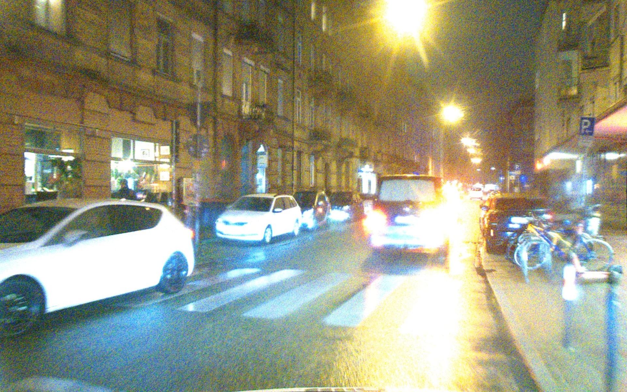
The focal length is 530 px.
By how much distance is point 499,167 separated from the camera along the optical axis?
38583mm

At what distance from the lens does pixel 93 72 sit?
1528 centimetres

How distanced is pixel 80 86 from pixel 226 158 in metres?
10.3

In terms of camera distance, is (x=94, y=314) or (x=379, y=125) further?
(x=379, y=125)

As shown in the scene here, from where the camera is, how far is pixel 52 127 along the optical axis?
1375 cm

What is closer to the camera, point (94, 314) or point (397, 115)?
point (94, 314)

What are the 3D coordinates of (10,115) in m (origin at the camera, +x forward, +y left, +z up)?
(12.62, 7.38, 1.76)

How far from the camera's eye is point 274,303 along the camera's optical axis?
24.3 ft

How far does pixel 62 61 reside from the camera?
45.2 feet

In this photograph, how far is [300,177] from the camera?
33.1 metres

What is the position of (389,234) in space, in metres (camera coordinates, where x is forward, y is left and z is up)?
(12.23, -1.65, -0.93)

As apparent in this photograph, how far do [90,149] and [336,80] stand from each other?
2677 cm

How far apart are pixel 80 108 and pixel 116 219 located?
9123mm

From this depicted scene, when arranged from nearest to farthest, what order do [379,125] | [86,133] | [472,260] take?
[472,260]
[86,133]
[379,125]

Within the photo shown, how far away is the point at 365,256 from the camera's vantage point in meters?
12.4

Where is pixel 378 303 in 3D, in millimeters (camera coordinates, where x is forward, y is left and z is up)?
(7227, -819, -1448)

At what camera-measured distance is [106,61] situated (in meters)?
16.0

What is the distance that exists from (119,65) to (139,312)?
457 inches

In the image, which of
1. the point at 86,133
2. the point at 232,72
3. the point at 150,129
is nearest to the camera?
the point at 86,133

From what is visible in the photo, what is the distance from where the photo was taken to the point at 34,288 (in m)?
5.76

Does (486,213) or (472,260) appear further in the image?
(486,213)

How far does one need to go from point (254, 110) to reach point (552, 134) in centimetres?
1615

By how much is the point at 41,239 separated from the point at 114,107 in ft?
37.0
